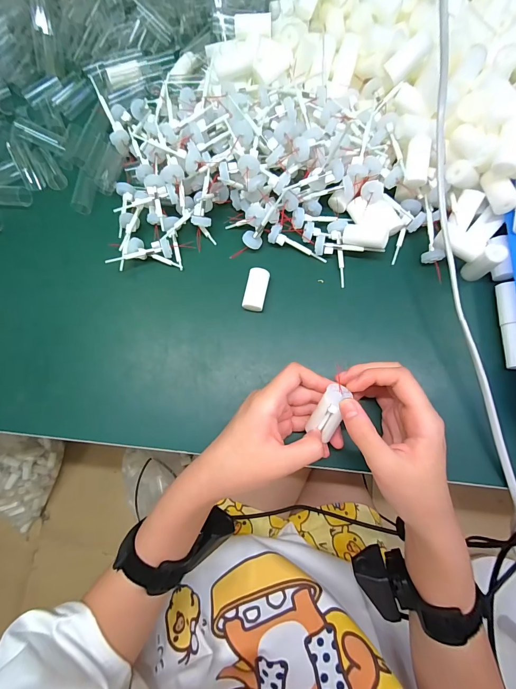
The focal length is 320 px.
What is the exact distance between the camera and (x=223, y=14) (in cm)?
38.5

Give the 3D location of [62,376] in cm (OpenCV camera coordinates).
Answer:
(-21.1, 3.5, 34.1)

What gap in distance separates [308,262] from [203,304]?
0.119 m

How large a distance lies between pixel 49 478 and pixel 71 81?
1.023 metres

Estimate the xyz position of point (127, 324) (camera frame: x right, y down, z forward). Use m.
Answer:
(-0.142, -0.022, 0.344)

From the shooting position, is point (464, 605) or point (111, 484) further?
point (111, 484)

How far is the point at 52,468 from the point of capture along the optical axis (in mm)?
972

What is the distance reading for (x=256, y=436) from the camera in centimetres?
23.8

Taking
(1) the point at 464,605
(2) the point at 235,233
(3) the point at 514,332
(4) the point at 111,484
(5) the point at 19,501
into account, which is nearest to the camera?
(1) the point at 464,605

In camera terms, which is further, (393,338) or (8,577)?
(8,577)

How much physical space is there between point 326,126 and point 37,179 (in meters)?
0.336

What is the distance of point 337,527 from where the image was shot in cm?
43.3

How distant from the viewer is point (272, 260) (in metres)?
0.337

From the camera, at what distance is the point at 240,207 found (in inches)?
13.48

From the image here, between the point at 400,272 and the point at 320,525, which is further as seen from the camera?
the point at 320,525

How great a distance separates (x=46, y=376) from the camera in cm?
34.4

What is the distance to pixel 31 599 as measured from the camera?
99.4 centimetres

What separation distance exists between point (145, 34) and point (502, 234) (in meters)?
0.485

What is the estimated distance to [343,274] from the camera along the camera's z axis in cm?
32.6

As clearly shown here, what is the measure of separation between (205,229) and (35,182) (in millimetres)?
219

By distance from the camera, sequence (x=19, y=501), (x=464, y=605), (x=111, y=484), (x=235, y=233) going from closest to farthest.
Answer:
(x=464, y=605)
(x=235, y=233)
(x=19, y=501)
(x=111, y=484)

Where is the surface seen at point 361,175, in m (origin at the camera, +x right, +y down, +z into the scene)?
(0.103, -0.168, 0.314)

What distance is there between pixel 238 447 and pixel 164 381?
124 mm
